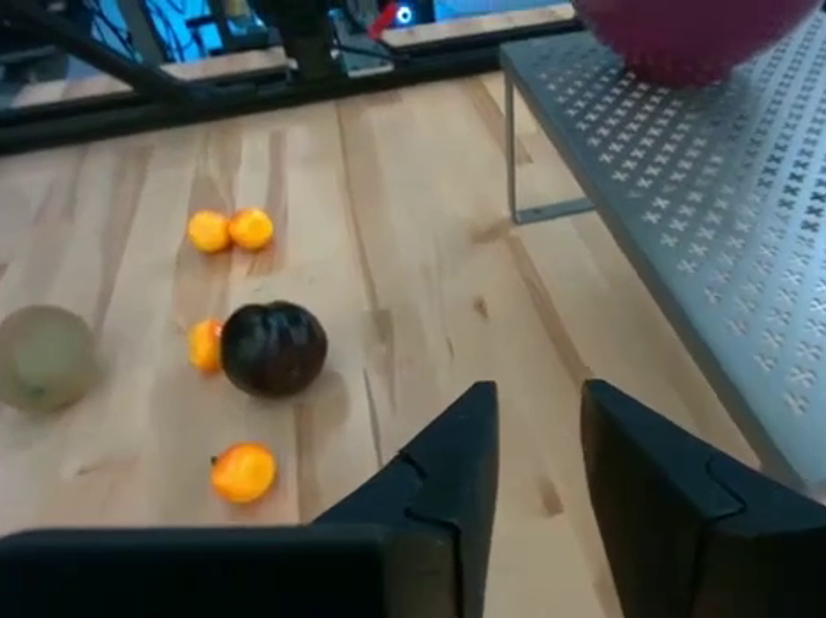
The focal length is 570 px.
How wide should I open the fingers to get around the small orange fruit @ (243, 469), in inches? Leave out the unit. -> 1.2
